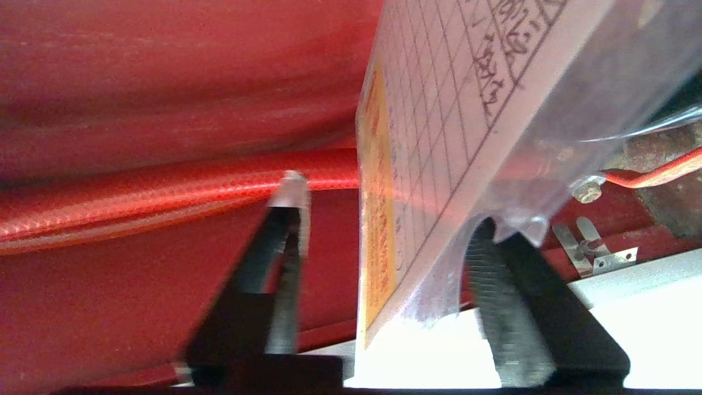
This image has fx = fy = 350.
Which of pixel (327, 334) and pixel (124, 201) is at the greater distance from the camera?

Pixel (327, 334).

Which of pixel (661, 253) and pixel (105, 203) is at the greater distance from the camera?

Pixel (661, 253).

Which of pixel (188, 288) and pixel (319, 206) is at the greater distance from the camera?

Pixel (319, 206).

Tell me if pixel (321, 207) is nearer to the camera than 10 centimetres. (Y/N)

N.

